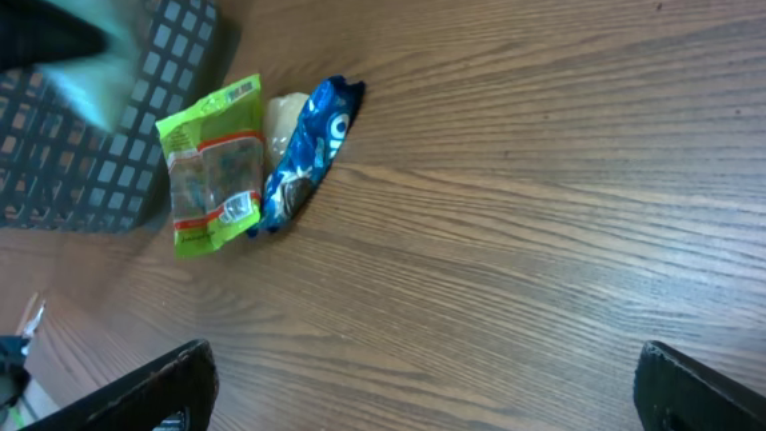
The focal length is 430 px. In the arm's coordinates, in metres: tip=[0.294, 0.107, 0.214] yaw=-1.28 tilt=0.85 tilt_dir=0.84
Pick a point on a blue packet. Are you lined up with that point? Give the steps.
Blue packet: pixel (330, 108)
Spot straight below the gripper: (602, 338)
Offset right in the image ≈ -0.228 m
Offset up in the image ≈ 0.213 m
Image right, in the arm's axes = (cos(yaw), sin(yaw)) = (cos(-1.28), sin(-1.28)) = (0.287, -0.958)
Image up, in the arm's axes = (-sin(yaw), cos(yaw)) = (0.958, 0.287)
Move = offset right × image right + offset up × image up = -0.228 × (0.287, -0.958) + 0.213 × (0.958, 0.287) = (0.139, 0.280) m
Target = tip + move = (0.294, 0.107) + (0.139, 0.280) = (0.433, 0.387) m
Length of the move = √(0.139² + 0.280²) = 0.313 m
Lined up (within 0.02 m)? 0.313 ≥ 0.02, so no
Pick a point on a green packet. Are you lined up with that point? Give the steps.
Green packet: pixel (211, 139)
Spot straight below the gripper: (602, 338)
Offset right in the image ≈ -0.366 m
Offset up in the image ≈ 0.198 m
Image right, in the arm's axes = (cos(yaw), sin(yaw)) = (cos(-1.28), sin(-1.28)) = (0.287, -0.958)
Image up, in the arm's axes = (-sin(yaw), cos(yaw)) = (0.958, 0.287)
Move = offset right × image right + offset up × image up = -0.366 × (0.287, -0.958) + 0.198 × (0.958, 0.287) = (0.085, 0.407) m
Target = tip + move = (0.294, 0.107) + (0.085, 0.407) = (0.379, 0.514) m
Length of the move = √(0.085² + 0.407²) = 0.416 m
Lined up (within 0.02 m)? 0.416 ≥ 0.02, so no
